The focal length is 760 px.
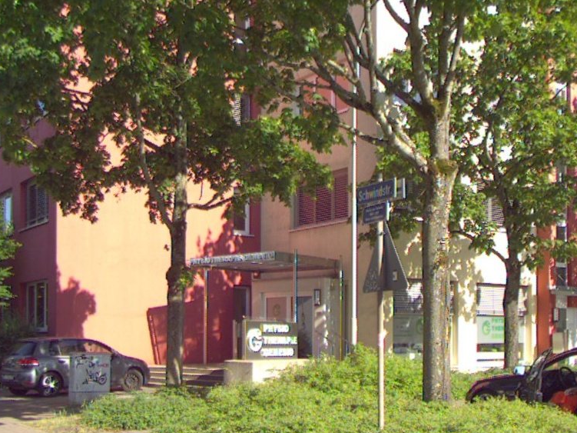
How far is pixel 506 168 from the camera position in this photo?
67.5 feet

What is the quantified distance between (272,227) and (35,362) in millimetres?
11152

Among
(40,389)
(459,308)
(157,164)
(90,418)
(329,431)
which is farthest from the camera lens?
(459,308)

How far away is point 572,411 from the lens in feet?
35.1

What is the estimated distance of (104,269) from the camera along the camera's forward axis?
24.0 metres

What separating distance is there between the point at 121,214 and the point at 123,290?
2402 millimetres

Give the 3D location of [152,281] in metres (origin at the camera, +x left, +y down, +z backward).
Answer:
(4.58, 2.08, -25.06)

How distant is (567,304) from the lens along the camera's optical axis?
93.5ft

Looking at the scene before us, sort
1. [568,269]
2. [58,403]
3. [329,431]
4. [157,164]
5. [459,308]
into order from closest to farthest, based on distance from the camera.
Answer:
[329,431] → [58,403] → [157,164] → [459,308] → [568,269]

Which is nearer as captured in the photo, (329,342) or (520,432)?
(520,432)

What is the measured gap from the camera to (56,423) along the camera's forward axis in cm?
1176

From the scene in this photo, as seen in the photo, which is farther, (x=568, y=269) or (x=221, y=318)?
(x=568, y=269)

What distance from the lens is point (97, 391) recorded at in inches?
598

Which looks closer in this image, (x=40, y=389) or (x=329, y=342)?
(x=40, y=389)

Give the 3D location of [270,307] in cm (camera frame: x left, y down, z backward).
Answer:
(63, 290, -2502)

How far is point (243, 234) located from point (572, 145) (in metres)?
12.8

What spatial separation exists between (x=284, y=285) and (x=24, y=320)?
30.3 feet

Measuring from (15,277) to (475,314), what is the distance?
1594 cm

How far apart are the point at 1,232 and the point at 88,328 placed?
4827 millimetres

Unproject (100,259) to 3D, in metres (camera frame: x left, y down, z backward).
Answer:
(6.08, 1.32, -23.96)

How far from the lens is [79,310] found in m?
23.3

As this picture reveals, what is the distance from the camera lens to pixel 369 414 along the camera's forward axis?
849 cm

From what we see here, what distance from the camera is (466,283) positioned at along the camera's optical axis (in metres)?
25.6
